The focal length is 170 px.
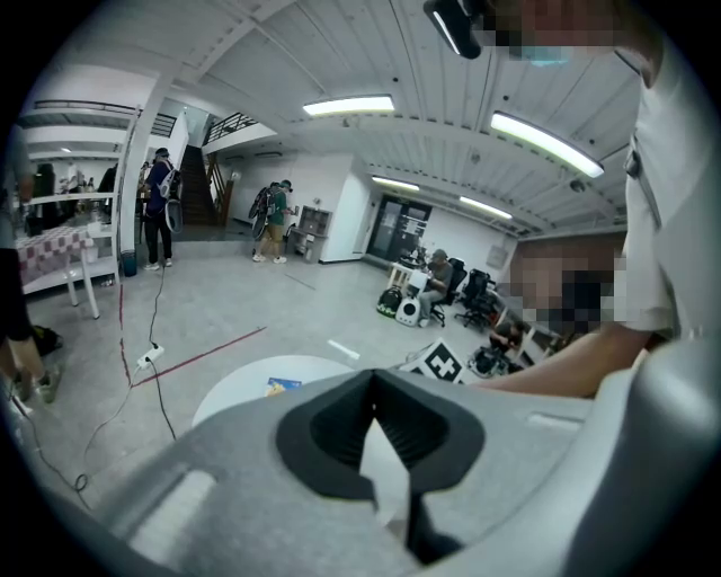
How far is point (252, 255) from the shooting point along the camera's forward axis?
9.729 ft

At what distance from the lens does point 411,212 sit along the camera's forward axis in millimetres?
4598

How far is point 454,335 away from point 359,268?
297.2cm

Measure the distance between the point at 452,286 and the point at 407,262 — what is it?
0.97 m

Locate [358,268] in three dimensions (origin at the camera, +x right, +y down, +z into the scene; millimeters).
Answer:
(-217, -484, 4619)

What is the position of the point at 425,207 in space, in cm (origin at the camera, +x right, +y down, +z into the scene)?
(167.1, -224.9, 446.7)

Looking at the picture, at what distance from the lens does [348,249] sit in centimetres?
470.9

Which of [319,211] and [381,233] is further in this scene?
[381,233]

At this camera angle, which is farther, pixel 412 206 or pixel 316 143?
pixel 412 206

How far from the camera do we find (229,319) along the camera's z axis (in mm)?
1309

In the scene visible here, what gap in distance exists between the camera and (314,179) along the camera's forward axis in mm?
3585

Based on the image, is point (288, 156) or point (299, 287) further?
point (288, 156)

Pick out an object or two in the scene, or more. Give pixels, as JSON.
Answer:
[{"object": "box", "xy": [281, 388]}]

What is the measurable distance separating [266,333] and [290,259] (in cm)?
248.0

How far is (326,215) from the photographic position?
366.0 cm

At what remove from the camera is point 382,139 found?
2436 mm

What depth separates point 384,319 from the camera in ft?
7.84

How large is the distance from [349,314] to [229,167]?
20.949ft
